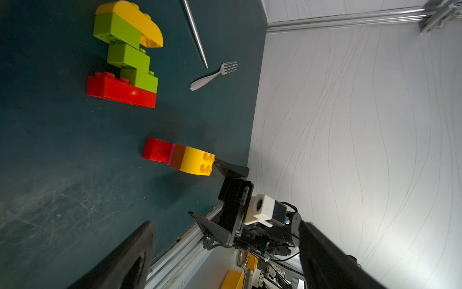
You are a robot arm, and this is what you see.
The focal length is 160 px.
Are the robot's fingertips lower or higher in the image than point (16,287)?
higher
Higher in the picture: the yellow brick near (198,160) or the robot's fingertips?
the yellow brick near (198,160)
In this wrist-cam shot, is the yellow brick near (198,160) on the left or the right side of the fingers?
left
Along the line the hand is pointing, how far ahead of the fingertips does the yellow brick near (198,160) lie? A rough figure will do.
13 centimeters
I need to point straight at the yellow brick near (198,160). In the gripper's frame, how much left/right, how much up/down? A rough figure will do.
left 4 centimeters and down 4 centimeters
